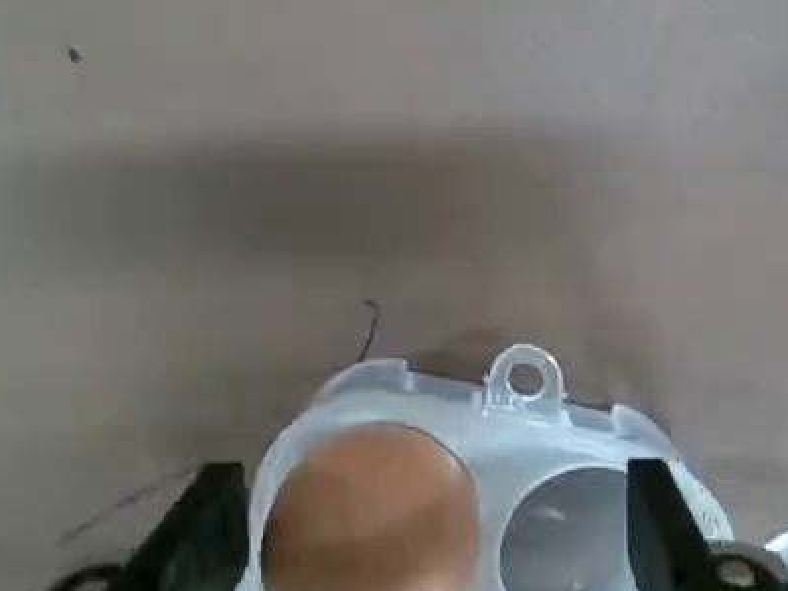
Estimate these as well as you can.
> In the tool frame, what's the up-or-down component of the offset to the carton near (502, 520) from the tool axis, in centimeters? A rough figure will do. Write numbers in words.
down: one centimetre
> distance from camera to the carton near (502, 520), in centimeters? A rough figure will do. Write numbers in words.
sixteen centimetres
> Identify whether the carton near (502, 520) is left or right of the gripper in the image.
right
